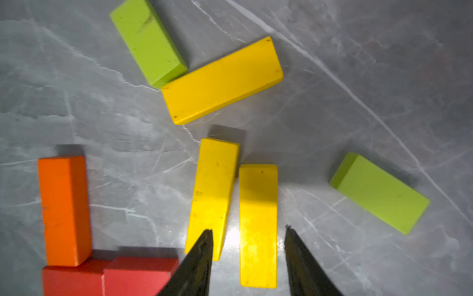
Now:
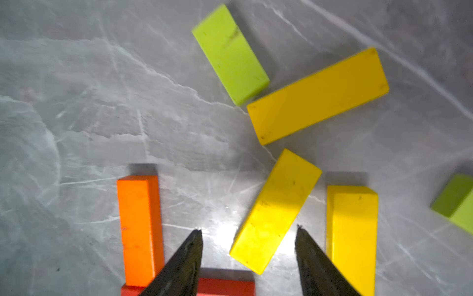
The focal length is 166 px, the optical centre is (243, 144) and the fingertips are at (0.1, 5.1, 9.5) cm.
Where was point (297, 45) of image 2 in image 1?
[213, 34]
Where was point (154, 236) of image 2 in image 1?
[76, 216]
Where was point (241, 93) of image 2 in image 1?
[155, 76]
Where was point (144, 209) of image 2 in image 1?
[65, 188]
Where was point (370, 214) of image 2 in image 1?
[271, 188]
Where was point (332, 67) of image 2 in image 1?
[235, 53]
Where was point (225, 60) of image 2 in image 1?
[141, 44]
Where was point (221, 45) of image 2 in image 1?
[136, 29]
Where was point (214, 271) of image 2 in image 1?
[140, 250]
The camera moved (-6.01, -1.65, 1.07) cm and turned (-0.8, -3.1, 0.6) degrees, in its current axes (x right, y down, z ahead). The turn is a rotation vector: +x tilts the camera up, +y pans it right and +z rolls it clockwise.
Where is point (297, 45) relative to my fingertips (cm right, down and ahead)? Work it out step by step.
In image 1: (213, 34)
Lens distortion: small
Without the rotation = (213, 34) rotated by (0.8, 3.1, -0.6) degrees = (221, 32)
Shift in x = 221 - 297 = -76 px
Pixels from centre = 221 - 243 = -22 px
Depth = (focal length * move right - pixels from centre * move ahead) / shift = (166 * (-6.01) - (-22) * 1.07) / (-76) = (-997.66 - (-23.54)) / (-76) = -974.12 / (-76) = 12.8 cm
Right of the camera ≈ 4.2 cm
Down from the camera ≈ -7.1 cm
Offset = (right, down, depth) - fingertips = (4.2, -7.1, 12.8) - (0.1, 5.1, 9.5) = (4.1, -12.2, 3.3) cm
Between the fingers? no
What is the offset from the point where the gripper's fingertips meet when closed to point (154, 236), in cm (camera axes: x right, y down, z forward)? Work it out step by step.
In image 1: (76, 216)
Lens distortion: small
Without the rotation = (76, 216) rotated by (0.8, 3.1, -0.6) degrees = (95, 211)
Shift in x = 95 - 154 = -59 px
Pixels from centre = 95 - 243 = -148 px
Depth = (focal length * move right - pixels from centre * move ahead) / shift = (166 * (-6.01) - (-148) * 1.07) / (-59) = (-997.66 - (-158.36)) / (-59) = -839.3 / (-59) = 14.2 cm
Right of the camera ≈ -7.7 cm
Down from the camera ≈ 7.4 cm
Offset = (right, down, depth) - fingertips = (-7.7, 7.4, 14.2) - (0.1, 5.1, 9.5) = (-7.8, 2.3, 4.7) cm
Between the fingers? no
